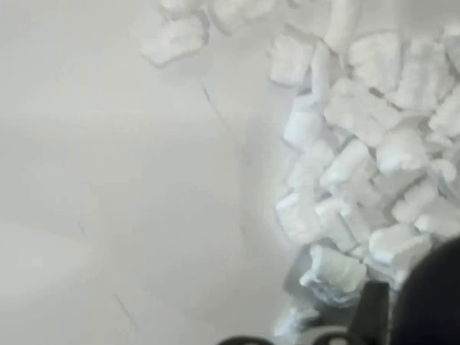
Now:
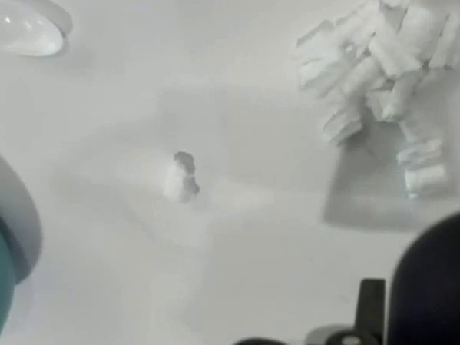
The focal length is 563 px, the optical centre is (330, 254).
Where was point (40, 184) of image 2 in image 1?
out of view
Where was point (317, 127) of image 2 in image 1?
[134, 32]
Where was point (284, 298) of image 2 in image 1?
[26, 281]
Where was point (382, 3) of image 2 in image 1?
out of view
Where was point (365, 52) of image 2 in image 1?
out of view
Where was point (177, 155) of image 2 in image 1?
out of view
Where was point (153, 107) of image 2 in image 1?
out of view
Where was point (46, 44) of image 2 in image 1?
out of view
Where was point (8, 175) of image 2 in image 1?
out of view
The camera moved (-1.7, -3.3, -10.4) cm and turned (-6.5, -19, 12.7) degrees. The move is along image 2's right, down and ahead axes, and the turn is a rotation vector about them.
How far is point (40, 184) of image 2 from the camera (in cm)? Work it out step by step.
Match in image 1: out of view, so can't triangulate
Estimated depth ≈ 40.2 cm
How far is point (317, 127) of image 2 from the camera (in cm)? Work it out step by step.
Match in image 1: (134, 32)
Lens distortion: small
Without the rotation = (134, 32) rotated by (6.5, 19, -12.7) degrees = (273, 2)
Shift in y = 2 - 127 = -125 px
Pixels from centre = 2 - 254 = -252 px
Depth = (focal length × move down - pixels from centre × move ahead) / shift = (563 × (-3.3) - (-252) × (-10.4)) / (-125) = (-1857.9 - 2620.8) / (-125) = -4478.7 / (-125) = 35.8 cm
